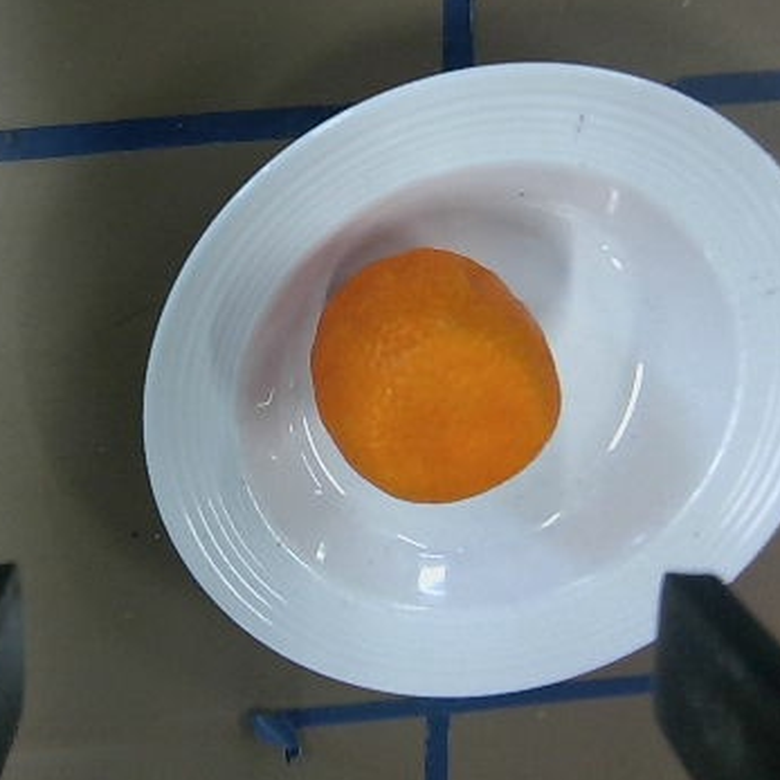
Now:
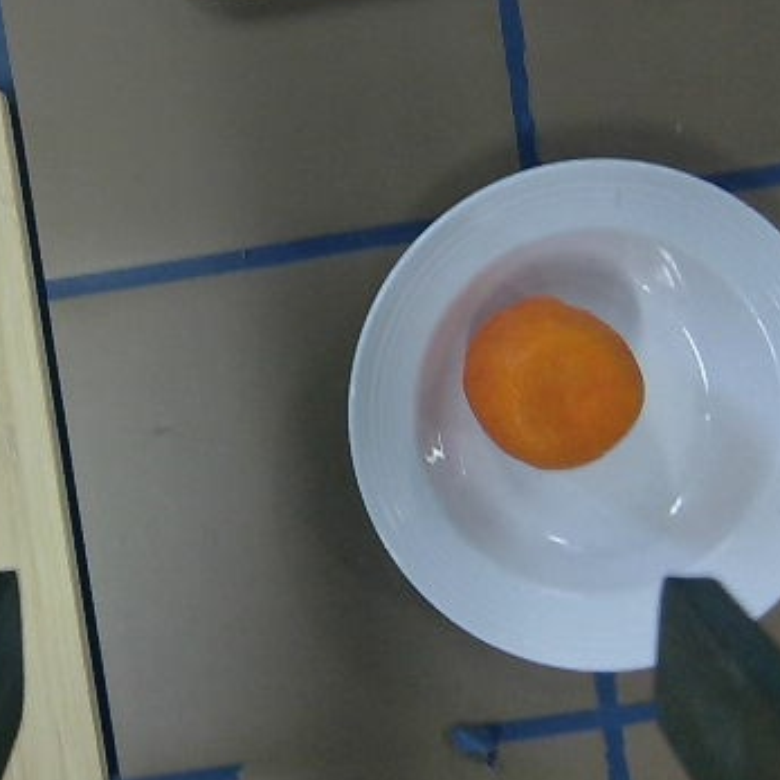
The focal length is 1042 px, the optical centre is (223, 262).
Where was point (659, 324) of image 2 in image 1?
[594, 285]
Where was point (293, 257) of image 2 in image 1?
[86, 145]
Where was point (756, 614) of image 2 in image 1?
[635, 645]
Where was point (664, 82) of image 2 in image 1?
out of view
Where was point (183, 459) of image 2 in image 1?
out of view
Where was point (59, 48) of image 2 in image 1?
out of view
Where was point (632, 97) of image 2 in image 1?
out of view
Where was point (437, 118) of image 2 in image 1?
out of view
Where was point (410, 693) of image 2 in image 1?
[204, 679]
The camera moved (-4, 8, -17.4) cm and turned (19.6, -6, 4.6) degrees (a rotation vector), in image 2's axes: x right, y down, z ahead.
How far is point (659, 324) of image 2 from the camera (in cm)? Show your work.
Same point in image 1: (594, 285)
Lens distortion: small
Without the rotation = (594, 285) rotated by (-19.6, 6, -4.6) degrees = (769, 630)
Shift in y = 630 - 324 = 306 px
Pixels from centre = 630 - 262 = 368 px
Depth = (focal length * move down - pixels from centre * move ahead) / shift = (1042 * 8 - 368 * (-17.4)) / 306 = (8336 - (-6403.2)) / 306 = 14739.2 / 306 = 48.2 cm
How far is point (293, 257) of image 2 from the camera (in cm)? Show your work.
Same point in image 1: (86, 145)
Lens distortion: small
Without the rotation = (86, 145) rotated by (-19.6, 6, -4.6) degrees = (201, 513)
Shift in y = 513 - 257 = 256 px
Pixels from centre = 513 - 262 = 251 px
Depth = (focal length * move down - pixels from centre * move ahead) / shift = (1042 * 8 - 251 * (-17.4)) / 256 = (8336 - (-4367.4)) / 256 = 12703.4 / 256 = 49.6 cm
